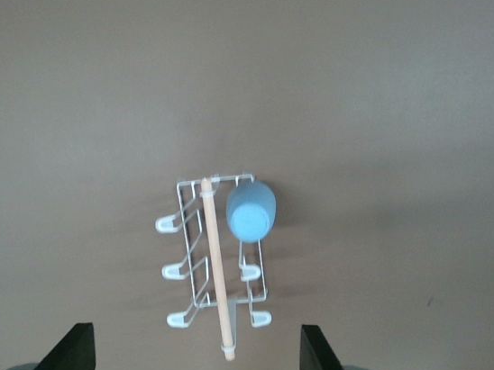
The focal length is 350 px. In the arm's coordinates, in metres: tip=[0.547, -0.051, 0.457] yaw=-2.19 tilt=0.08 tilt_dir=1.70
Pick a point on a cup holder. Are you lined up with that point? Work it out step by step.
Cup holder: pixel (214, 255)
Going straight down, the gripper lands at: (229, 211)
Gap right in the picture ≈ -0.014 m
Gap up in the picture ≈ -0.033 m
Picture right, in the arm's axes = (cos(yaw), sin(yaw)) = (cos(-2.19), sin(-2.19)) = (-0.580, -0.814)
Picture up, in the arm's axes = (-sin(yaw), cos(yaw)) = (0.814, -0.580)
Move = gap right * picture right + gap up * picture up = -0.014 * (-0.580, -0.814) + (-0.033) * (0.814, -0.580) = (-0.019, 0.031) m
Target = tip + move = (0.547, -0.051) + (-0.019, 0.031) = (0.528, -0.020) m
Distance to move = sqrt((-0.019)^2 + 0.031^2) = 0.036 m
Lined up (within 0.02 m)? 0.036 >= 0.02, so no
